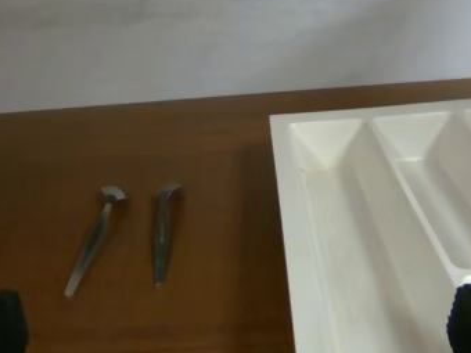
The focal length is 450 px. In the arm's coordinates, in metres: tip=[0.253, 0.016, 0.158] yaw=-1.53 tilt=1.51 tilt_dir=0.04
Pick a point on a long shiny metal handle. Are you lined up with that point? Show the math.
Long shiny metal handle: at (93, 241)
Going straight down, the gripper lands: below the image
Gap right in the image ~ -0.137 m
Gap up in the image ~ 0.222 m
Image right, in the arm's axes = (cos(yaw), sin(yaw)) = (cos(-1.53), sin(-1.53)) = (0.041, -0.999)
Image up, in the arm's axes = (-sin(yaw), cos(yaw)) = (0.999, 0.041)
Move = gap right * image right + gap up * image up = -0.137 * (0.041, -0.999) + 0.222 * (0.999, 0.041) = (0.216, 0.146) m
Target = tip + move = (0.253, 0.016) + (0.216, 0.146) = (0.469, 0.162) m
Length of the move = sqrt(0.216**2 + 0.146**2) = 0.261 m
Lined up (within 0.02 m)? 0.261 >= 0.02, so no
